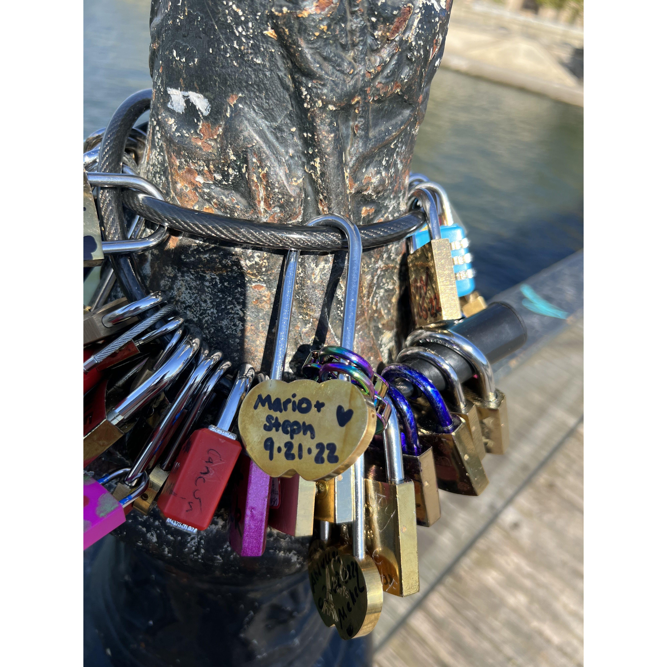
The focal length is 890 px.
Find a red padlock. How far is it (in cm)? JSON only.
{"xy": [205, 465], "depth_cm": 31.6}
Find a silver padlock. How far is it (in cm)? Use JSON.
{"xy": [485, 389], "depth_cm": 37.8}
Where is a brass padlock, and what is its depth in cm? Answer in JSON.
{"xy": [392, 519], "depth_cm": 33.1}
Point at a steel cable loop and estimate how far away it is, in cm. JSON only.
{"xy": [264, 229], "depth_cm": 31.4}
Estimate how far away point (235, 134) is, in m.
0.313
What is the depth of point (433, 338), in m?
0.367
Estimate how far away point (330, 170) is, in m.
0.321
